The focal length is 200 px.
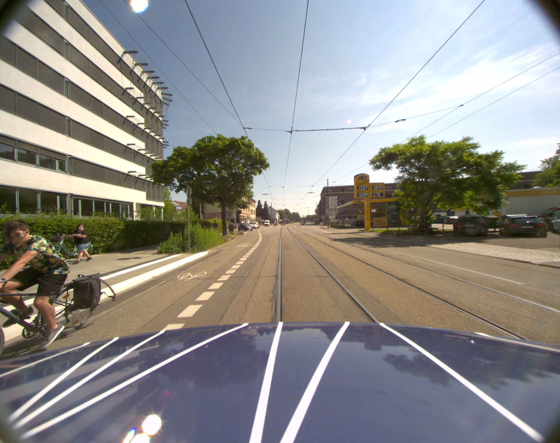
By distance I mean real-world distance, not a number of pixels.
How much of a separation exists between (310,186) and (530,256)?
1542 centimetres

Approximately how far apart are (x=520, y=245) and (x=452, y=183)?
5.96 meters

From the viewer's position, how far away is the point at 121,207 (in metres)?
21.7

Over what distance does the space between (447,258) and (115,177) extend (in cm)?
2761

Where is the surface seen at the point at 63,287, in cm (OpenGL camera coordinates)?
(-299, -88, -270)

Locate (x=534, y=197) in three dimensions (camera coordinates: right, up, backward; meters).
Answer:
(29.45, 3.07, -22.86)

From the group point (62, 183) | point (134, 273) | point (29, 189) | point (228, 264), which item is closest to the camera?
point (134, 273)

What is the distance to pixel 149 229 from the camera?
13.4 meters

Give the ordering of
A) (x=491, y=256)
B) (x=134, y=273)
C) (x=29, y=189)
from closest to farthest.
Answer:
(x=134, y=273) → (x=491, y=256) → (x=29, y=189)

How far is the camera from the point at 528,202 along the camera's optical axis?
23085mm

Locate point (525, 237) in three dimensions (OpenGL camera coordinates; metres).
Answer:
(17.61, -0.98, -14.17)

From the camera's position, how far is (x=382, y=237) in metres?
18.2

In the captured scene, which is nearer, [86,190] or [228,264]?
[228,264]

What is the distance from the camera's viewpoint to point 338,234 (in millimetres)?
22956

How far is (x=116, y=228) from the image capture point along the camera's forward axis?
10742 mm

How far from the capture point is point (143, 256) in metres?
9.77

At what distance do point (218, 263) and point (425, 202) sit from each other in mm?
19205

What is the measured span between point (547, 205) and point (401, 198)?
16.5 meters

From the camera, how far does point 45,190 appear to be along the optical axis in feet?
46.6

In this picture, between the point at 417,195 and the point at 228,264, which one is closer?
the point at 228,264

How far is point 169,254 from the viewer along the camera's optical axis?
9736 mm

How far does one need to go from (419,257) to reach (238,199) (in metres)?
18.9

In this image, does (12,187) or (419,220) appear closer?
(12,187)
